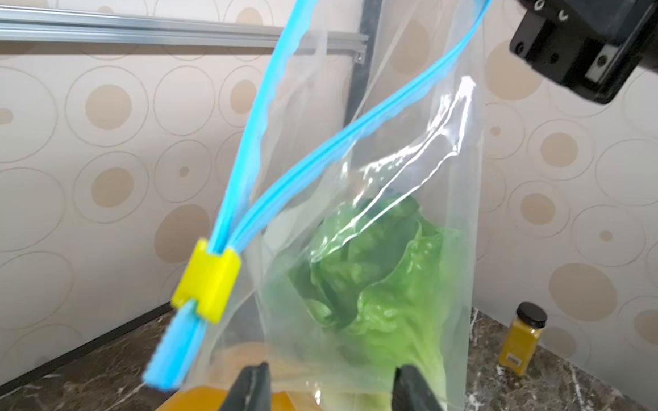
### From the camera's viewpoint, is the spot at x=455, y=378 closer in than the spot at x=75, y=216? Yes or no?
yes

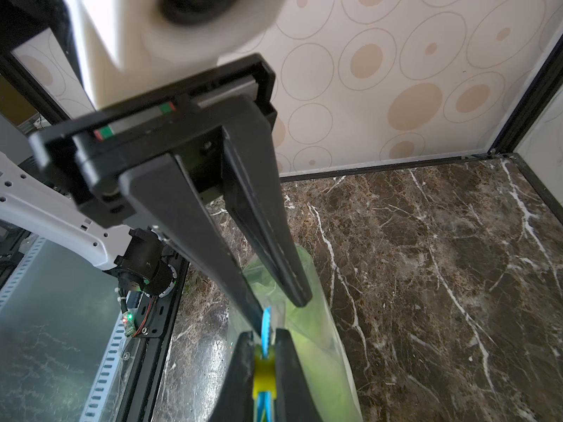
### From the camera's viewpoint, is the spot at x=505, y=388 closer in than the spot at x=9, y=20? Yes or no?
no

